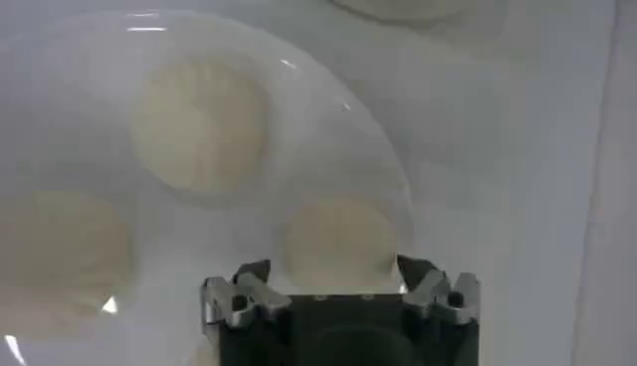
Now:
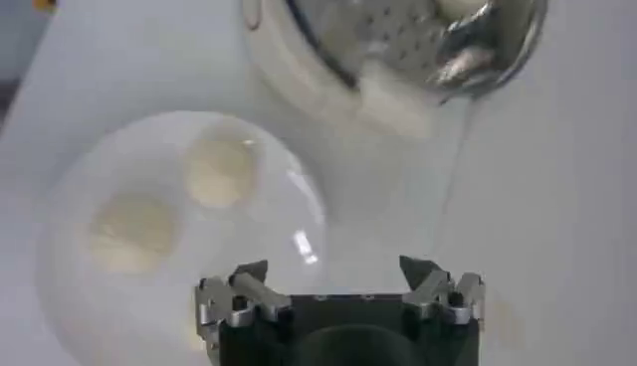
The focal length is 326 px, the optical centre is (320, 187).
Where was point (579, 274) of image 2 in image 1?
out of view
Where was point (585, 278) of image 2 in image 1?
out of view
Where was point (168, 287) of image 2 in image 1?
[137, 346]
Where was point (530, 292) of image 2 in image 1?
out of view
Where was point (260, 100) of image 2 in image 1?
out of view
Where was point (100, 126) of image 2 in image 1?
out of view
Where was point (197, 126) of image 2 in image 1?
[140, 38]
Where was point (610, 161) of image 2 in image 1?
out of view
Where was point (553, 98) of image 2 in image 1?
out of view
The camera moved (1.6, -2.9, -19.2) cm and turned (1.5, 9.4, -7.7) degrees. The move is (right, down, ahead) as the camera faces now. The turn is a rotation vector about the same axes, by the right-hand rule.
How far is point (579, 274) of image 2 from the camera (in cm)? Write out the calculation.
Match in image 1: out of view, so can't triangulate
Depth ≈ 38.2 cm
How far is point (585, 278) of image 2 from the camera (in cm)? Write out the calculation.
Match in image 1: out of view, so can't triangulate
Depth ≈ 37.5 cm
